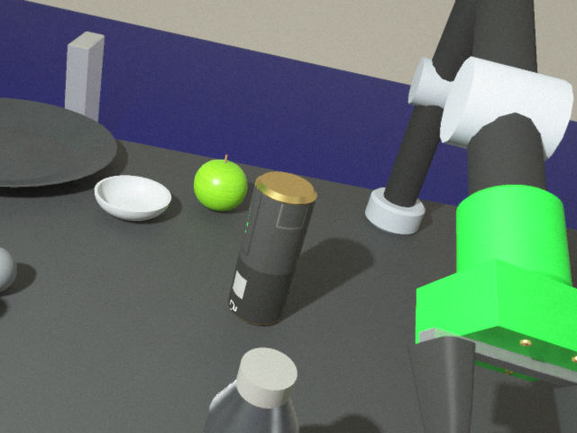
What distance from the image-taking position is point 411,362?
0.914 ft

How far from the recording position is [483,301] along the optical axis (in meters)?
0.27

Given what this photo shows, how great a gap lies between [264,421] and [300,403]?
6.46 inches

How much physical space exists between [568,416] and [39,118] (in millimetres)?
709

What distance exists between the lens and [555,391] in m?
0.32

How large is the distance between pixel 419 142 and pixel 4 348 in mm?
498

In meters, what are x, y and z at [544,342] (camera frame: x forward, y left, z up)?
(0.270, -0.119, -0.059)

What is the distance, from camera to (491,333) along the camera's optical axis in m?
0.27

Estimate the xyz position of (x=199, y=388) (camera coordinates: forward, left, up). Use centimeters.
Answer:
(43.6, 6.8, -13.2)

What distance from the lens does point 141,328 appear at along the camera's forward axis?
47.6 cm

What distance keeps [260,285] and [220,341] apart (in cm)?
5.9

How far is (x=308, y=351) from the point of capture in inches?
19.80

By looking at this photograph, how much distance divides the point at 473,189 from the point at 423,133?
1.199ft

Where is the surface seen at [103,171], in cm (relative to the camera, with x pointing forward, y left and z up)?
(70.1, 23.1, 5.6)

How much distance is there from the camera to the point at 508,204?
307 millimetres

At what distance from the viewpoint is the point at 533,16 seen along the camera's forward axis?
16.99 inches

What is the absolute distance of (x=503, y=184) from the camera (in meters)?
0.32
